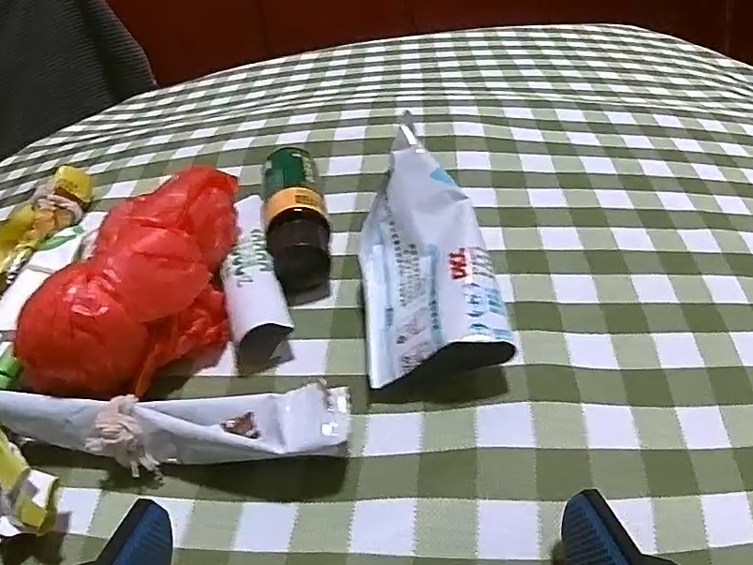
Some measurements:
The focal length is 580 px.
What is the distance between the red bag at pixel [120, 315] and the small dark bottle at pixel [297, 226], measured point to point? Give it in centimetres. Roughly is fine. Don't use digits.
Seven centimetres
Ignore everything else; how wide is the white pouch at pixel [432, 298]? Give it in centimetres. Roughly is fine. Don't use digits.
Four centimetres
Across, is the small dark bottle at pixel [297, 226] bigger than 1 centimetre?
Yes
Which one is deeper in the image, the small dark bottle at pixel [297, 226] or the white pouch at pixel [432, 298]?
The small dark bottle
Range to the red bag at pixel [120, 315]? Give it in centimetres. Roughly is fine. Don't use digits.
Fifteen centimetres
